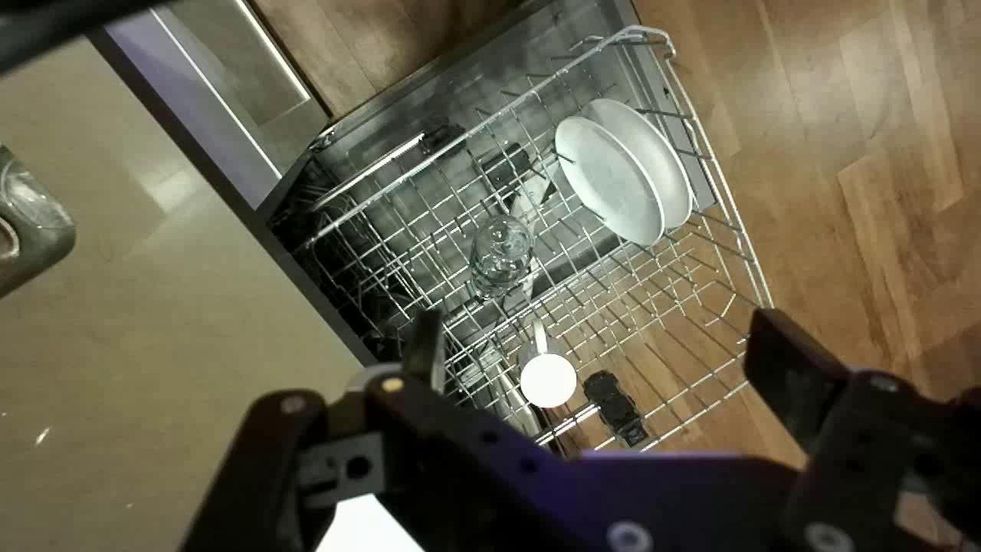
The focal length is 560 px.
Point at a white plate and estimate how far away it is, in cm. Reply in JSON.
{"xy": [611, 185], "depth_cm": 75.4}
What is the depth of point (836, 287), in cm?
175.5
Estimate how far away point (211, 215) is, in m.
0.434
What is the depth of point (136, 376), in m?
0.471
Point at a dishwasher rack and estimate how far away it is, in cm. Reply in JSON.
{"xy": [359, 251], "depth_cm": 83.3}
